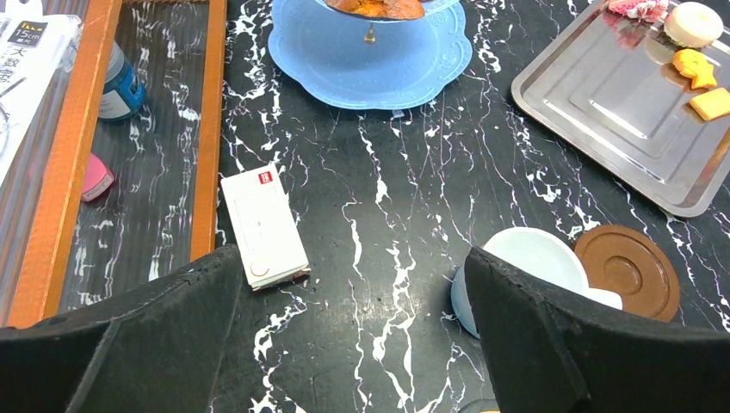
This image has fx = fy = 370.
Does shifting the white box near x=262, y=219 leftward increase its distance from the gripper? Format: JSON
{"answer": true}
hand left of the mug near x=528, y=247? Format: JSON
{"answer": true}
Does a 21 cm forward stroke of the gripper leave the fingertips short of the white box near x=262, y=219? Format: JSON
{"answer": false}
